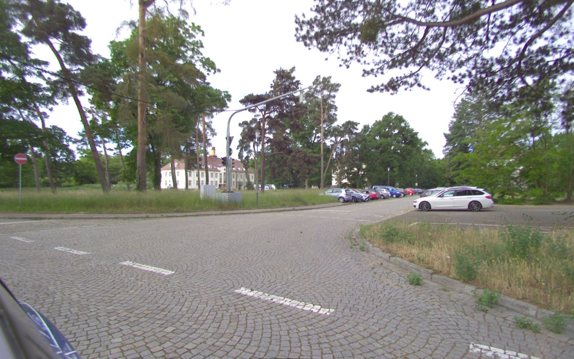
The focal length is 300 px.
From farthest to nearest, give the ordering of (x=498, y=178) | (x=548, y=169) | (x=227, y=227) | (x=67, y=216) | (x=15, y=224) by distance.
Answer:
(x=498, y=178)
(x=548, y=169)
(x=67, y=216)
(x=15, y=224)
(x=227, y=227)

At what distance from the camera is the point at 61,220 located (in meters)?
15.2

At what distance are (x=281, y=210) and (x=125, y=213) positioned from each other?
31.8 feet

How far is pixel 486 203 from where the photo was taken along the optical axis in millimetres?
18064

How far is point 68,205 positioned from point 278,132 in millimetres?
21165

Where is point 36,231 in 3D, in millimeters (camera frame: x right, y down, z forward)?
(-8857, 1846, 10714)

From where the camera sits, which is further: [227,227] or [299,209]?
[299,209]

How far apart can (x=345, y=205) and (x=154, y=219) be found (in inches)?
688

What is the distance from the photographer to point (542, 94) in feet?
38.3

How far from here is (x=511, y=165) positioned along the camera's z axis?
23.3 meters

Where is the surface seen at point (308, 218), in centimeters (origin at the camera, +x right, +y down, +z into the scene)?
(129, 198, 1501)

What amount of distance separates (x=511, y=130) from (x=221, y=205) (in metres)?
23.0

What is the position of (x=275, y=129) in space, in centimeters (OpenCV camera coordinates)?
(-82, -550, 3428)

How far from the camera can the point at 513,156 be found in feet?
76.0

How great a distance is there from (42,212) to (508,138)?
3322cm

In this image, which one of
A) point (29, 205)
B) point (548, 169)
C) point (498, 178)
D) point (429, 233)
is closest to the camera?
point (429, 233)

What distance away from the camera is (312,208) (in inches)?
885

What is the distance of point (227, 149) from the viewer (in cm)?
2049

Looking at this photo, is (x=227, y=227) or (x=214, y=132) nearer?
(x=227, y=227)

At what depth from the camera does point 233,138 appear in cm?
2058

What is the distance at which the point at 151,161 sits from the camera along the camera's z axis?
1100 inches

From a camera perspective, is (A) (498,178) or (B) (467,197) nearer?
(B) (467,197)

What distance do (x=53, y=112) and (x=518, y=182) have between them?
37261 mm
